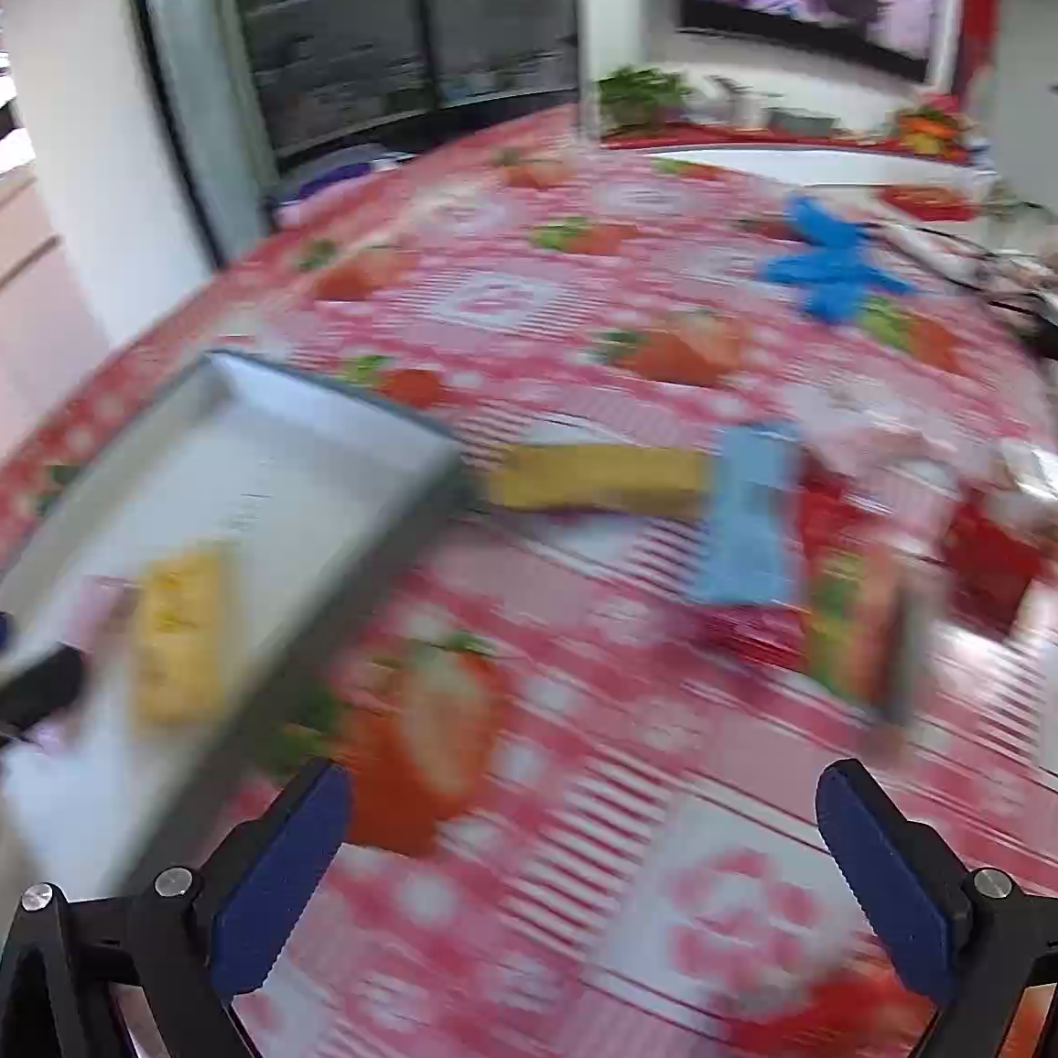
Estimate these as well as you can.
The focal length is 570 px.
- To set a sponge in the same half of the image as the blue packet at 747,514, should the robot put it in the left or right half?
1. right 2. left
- 1.
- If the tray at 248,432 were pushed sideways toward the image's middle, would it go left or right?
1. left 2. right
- 2.
